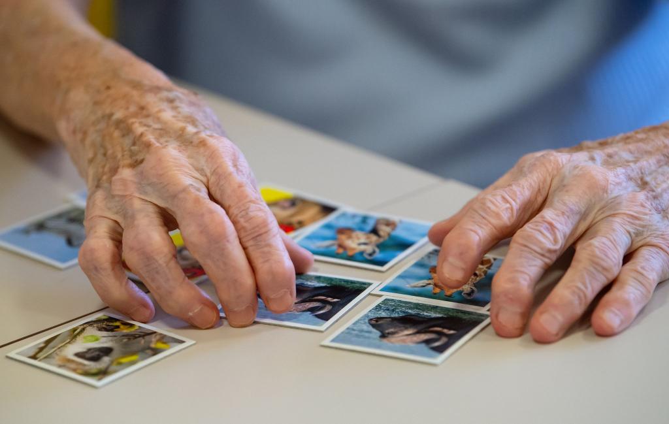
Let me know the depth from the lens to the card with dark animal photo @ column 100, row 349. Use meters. ~0.470 m
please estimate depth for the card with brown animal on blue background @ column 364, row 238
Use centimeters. ~56.8 cm
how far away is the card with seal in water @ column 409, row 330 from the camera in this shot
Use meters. ~0.471 m
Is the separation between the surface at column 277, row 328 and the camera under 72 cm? Yes
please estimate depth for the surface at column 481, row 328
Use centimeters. ~47.1 cm
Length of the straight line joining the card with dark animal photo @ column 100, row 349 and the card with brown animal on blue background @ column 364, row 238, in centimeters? ~15.8 cm
